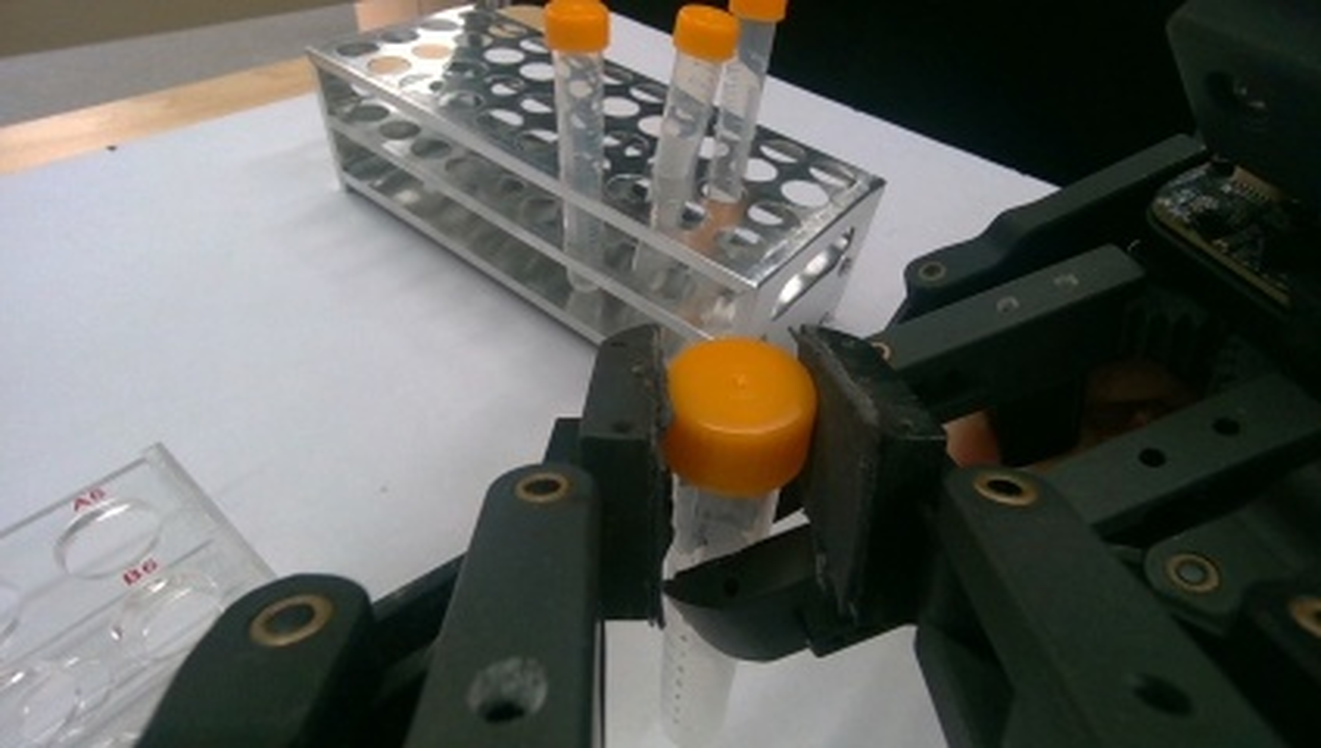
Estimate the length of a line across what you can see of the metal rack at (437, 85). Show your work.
True size ~ 25.9 cm
Edges: (318, 79), (836, 302)
Size in the image = sqrt((836 - 318)**2 + (302 - 79)**2) = 564 px
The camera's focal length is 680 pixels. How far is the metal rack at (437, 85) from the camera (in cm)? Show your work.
Distance from the camera = focal length * true size / size in the image = 680 * 25.9 / 564 = 31.2 cm
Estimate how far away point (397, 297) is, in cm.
30.0
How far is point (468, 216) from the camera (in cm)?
30.9
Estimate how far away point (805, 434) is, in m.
0.094
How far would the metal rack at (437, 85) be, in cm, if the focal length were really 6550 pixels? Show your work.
Distance from the camera = focal length * true size / size in the image = 6550 * 25.9 / 564 = 300.8 cm
